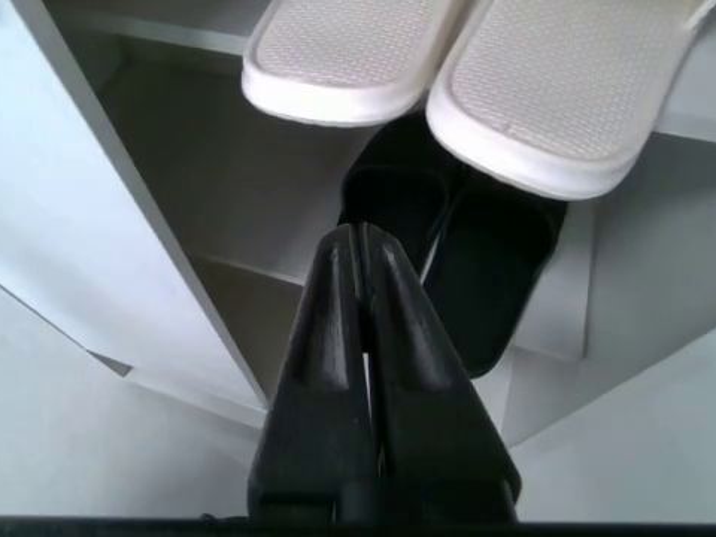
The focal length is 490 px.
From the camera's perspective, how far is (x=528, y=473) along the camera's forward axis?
692mm

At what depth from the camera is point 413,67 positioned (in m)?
0.210

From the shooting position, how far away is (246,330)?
0.682 metres

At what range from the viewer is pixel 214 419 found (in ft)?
2.367

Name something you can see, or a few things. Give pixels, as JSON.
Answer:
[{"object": "white slippers", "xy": [461, 67]}, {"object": "black slippers", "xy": [482, 269]}]

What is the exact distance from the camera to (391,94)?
0.208 meters

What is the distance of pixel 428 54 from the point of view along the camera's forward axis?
209mm

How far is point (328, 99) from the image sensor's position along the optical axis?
0.683ft
